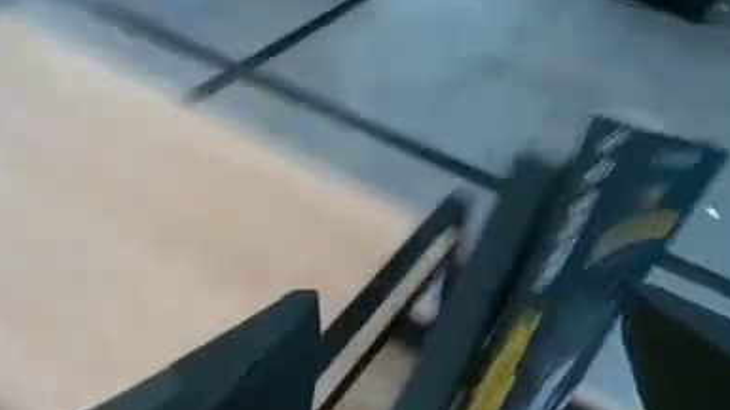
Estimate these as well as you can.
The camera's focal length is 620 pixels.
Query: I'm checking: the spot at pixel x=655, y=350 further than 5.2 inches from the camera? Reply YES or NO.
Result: NO.
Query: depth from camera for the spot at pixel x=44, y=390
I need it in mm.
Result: Approximately 269 millimeters.
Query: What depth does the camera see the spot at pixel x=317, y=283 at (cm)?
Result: Approximately 31.1 centimeters.
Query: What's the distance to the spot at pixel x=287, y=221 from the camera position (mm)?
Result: Approximately 344 millimeters.
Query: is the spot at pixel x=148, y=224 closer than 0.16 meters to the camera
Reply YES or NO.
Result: NO.
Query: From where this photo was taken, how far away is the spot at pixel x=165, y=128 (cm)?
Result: Approximately 40.9 centimeters.
